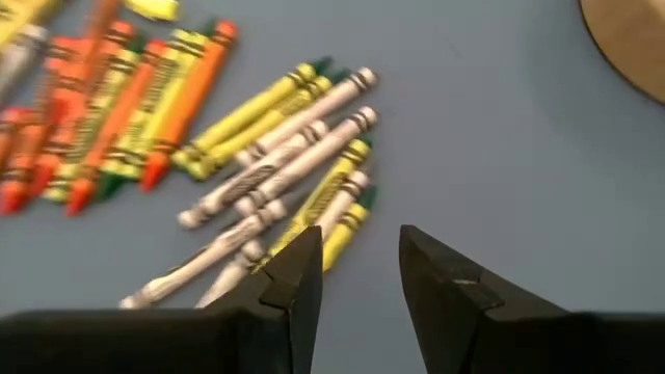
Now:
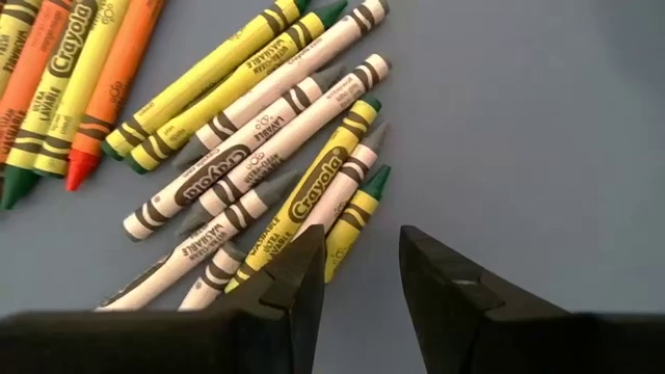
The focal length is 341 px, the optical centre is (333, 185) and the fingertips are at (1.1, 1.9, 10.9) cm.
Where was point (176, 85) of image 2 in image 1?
[225, 120]
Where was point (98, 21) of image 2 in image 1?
[174, 76]
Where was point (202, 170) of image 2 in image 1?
[238, 181]
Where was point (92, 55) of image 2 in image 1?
[169, 98]
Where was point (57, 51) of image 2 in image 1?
[146, 95]
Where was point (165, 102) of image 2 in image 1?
[217, 131]
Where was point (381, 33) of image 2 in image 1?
[373, 93]
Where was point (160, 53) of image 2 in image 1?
[215, 100]
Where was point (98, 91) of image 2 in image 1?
[170, 123]
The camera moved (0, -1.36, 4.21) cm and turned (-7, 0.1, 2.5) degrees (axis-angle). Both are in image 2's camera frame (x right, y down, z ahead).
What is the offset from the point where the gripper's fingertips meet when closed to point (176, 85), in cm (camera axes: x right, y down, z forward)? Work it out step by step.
Match in image 1: (225, 120)
Lens distortion: small
Corrected for the turn = (225, 120) rotated by (7, -0.1, -2.5) degrees = (217, 81)
Shift in x = 217 − 176 = 41 px
Pixels from centre = 217 − 333 = -116 px
Depth = (focal length × move right − pixels from centre × move ahead) ÷ shift = (341 × 0 − (-116) × 4.21) ÷ 41 = (0 − (-488.36)) ÷ 41 = 488.36 ÷ 41 = 11.9 cm
Right of the camera = (x − centre x) × depth ÷ focal length = (176 − 333) × 11.9 ÷ 341 = -5.5 cm
Down from the camera = (y − centre y) × depth ÷ focal length = (85 − 185) × 11.9 ÷ 341 = -3.5 cm
From the fingertips = (right, down, depth) − fingertips = (-5.5, -3.5, 11.9) − (1.1, 1.9, 10.9) = (-6.6, -5.4, 1.0) cm
Between the fingers? no
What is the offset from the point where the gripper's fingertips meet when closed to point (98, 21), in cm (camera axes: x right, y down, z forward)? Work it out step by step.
Match in image 1: (174, 76)
Lens distortion: small
Corrected for the turn = (174, 76) rotated by (7, -0.1, -2.5) degrees = (160, 35)
Shift in x = 160 − 98 = 62 px
Pixels from centre = 160 − 333 = -173 px
Depth = (focal length × move right − pixels from centre × move ahead) ÷ shift = (341 × 0 − (-173) × 4.21) ÷ 62 = (0 − (-728.33)) ÷ 62 = 728.33 ÷ 62 = 11.7 cm
Right of the camera ≈ -8.2 cm
Down from the camera ≈ -5.7 cm
From the fingertips = (right, down, depth) − fingertips = (-8.2, -5.7, 11.7) − (1.1, 1.9, 10.9) = (-9.3, -7.6, 0.8) cm
Between the fingers? no
